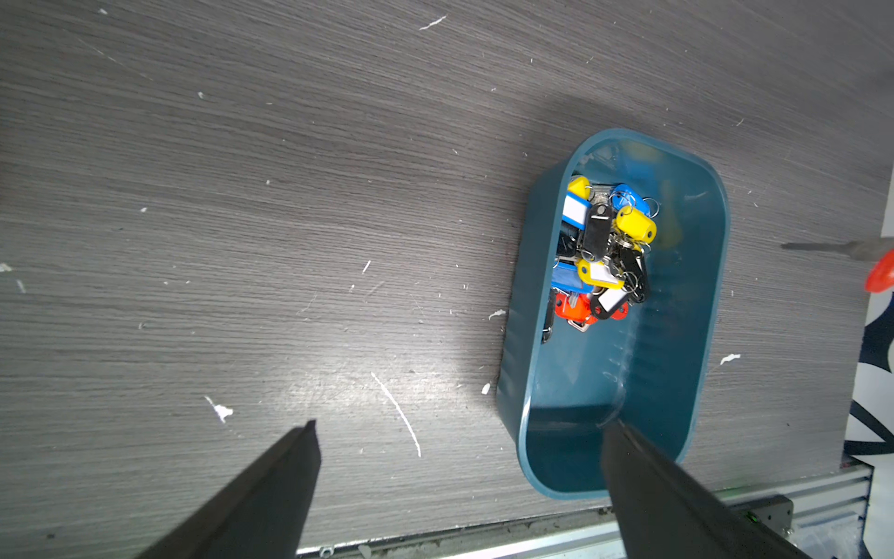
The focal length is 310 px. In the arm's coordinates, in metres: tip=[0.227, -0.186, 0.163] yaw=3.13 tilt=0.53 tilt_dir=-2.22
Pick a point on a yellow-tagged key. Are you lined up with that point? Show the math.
Yellow-tagged key: at (631, 222)
Spot straight below the gripper: (387, 331)
Error right in the image: about 0.219 m
Error up in the image: about 0.083 m
Image right, in the arm's axes = (cos(yaw), sin(yaw)) = (cos(3.13), sin(3.13)) = (-1.000, 0.012)
Image up, in the arm's axes = (-sin(yaw), cos(yaw)) = (-0.012, -1.000)
Move = error right * image right + error up * image up = 0.219 * (-1.000, 0.012) + 0.083 * (-0.012, -1.000) = (-0.220, -0.080) m
New position = tip + move = (0.227, -0.186) + (-0.220, -0.080) = (0.007, -0.266) m
Length of the move = sqrt((-0.220)^2 + (-0.080)^2) = 0.234 m
Lined up (within 0.02 m)? 0.234 >= 0.02, so no
